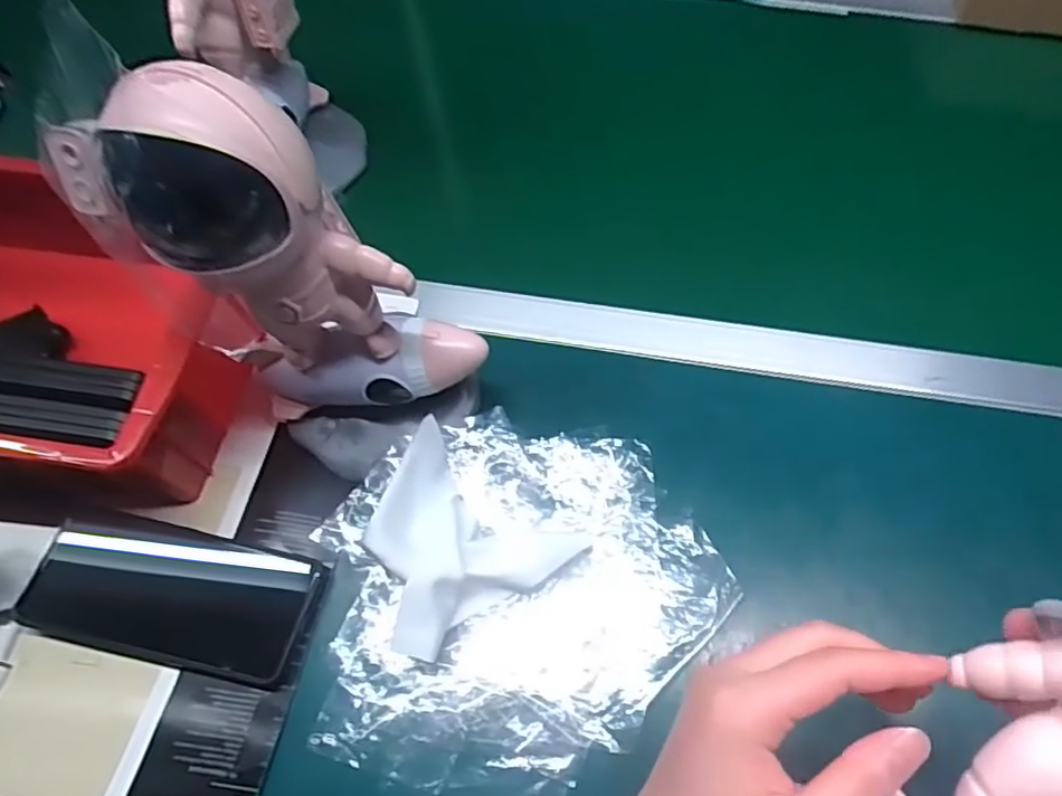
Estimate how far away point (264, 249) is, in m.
0.291
